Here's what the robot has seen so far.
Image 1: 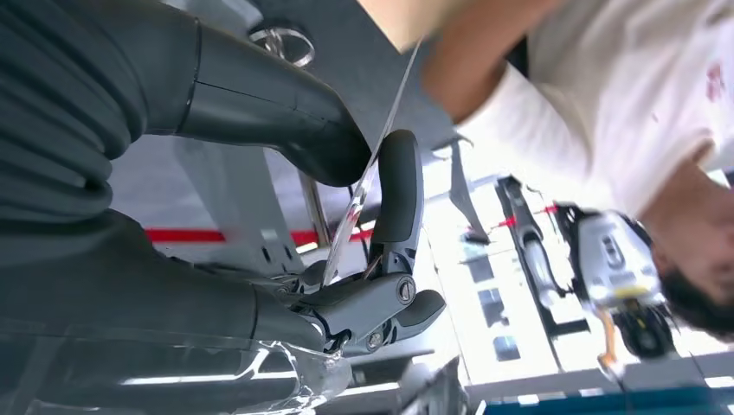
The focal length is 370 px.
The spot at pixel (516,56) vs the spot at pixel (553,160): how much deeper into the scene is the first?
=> 162 millimetres.
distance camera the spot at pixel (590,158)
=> 599 millimetres.
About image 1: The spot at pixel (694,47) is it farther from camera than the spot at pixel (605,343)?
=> No.
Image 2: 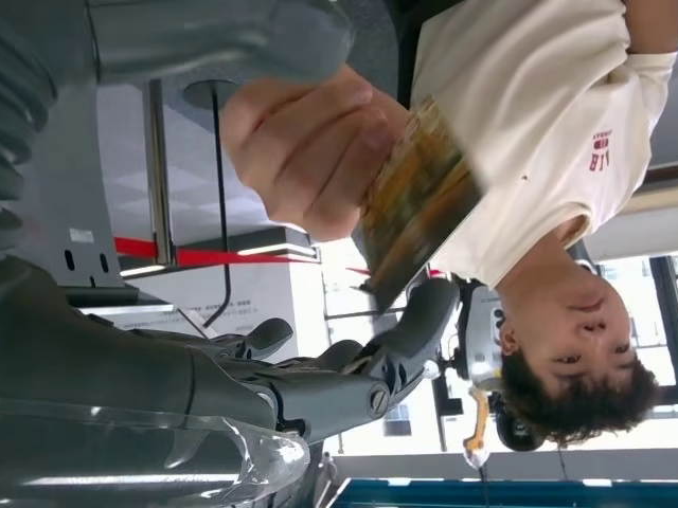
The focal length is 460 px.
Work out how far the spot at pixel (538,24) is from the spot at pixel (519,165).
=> 203 millimetres.
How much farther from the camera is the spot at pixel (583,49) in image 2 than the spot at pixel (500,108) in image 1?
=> 104 millimetres.
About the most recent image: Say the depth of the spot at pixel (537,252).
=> 678 millimetres.
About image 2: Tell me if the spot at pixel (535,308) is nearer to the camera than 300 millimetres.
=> No.
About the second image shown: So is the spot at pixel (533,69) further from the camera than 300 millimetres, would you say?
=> Yes.
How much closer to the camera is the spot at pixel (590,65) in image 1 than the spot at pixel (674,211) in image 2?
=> 1714 millimetres.
